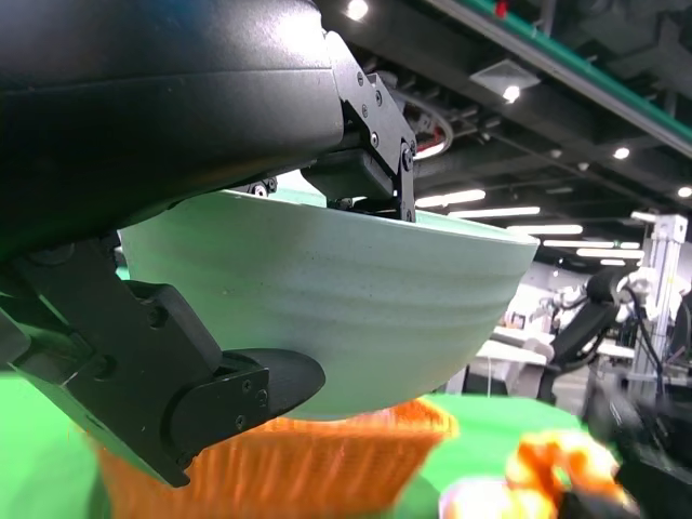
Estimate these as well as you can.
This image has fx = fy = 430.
- Which one is closer up, point (548,215) or point (653,274)? Answer in JSON.
- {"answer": "point (653,274)"}
- Are the camera and point (624,18) less than 1.9 m apart? Answer in JSON.
- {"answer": false}
- How far is it from point (624,18) over to point (548,215), in m? Answer in JSON.
- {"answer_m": 3.23}
- Tell me the distance from the camera to point (435,498). Report lengths in m. Answer in JSON.
- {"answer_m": 0.40}
- Need depth of point (669,98) from the camera. Report lengths in m. Answer in JSON.
- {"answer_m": 4.08}
